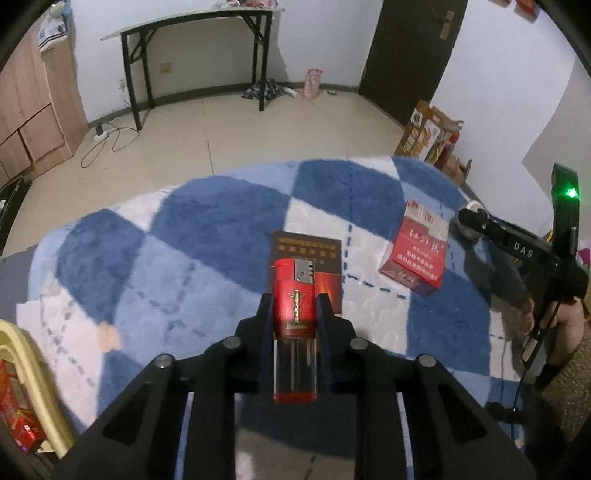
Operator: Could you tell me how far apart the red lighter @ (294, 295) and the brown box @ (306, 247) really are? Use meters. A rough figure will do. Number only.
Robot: 0.06
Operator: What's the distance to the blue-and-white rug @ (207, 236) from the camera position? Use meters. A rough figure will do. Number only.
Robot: 0.19
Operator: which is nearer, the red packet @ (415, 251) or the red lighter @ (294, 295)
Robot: red lighter
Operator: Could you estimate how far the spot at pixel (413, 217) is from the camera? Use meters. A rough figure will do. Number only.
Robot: 0.19
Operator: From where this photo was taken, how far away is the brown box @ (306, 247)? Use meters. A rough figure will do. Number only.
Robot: 0.17
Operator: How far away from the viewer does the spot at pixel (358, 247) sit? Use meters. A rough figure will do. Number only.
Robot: 0.20
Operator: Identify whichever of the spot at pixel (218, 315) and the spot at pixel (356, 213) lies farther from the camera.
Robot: spot at pixel (356, 213)
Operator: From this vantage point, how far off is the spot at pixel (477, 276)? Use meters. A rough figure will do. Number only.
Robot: 0.20
